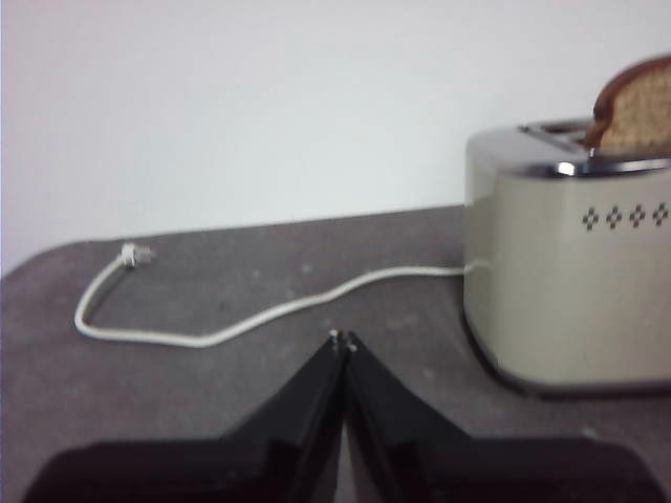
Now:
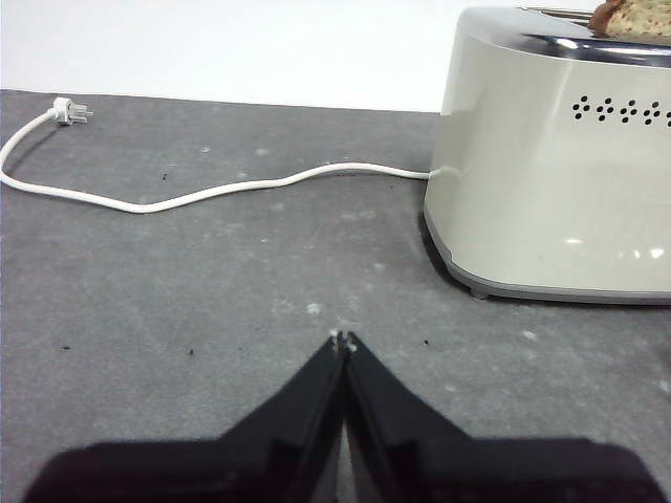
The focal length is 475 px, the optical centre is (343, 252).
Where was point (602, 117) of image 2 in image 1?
[613, 225]
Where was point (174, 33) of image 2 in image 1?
[221, 173]
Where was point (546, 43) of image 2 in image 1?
[545, 169]
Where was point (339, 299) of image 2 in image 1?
hidden
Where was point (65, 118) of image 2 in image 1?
[132, 262]
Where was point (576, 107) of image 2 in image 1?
[585, 219]
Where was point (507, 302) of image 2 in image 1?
[562, 401]
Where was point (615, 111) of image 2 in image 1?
[625, 218]
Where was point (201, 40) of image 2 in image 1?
[244, 175]
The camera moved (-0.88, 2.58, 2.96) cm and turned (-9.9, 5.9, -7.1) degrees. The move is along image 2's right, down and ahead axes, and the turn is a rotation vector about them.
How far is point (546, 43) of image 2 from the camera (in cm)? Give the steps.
In image 1: (545, 169)
Lens distortion: small
Without the rotation = (545, 169) rotated by (9.9, -5.9, 7.1) degrees = (510, 109)
Shift in y = 109 − 43 = 66 px
Pixels from centre = 109 − 252 = -143 px
Depth = (focal length × move down − pixels from centre × move ahead) / shift = (475 × 2.58 − (-143) × 2.96) / 66 = (1225.5 − (-423.28)) / 66 = 1648.78 / 66 = 25.0 cm
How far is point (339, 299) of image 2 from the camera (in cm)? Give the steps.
In image 1: hidden, so can't triangulate
Estimated depth ≈ 33.6 cm
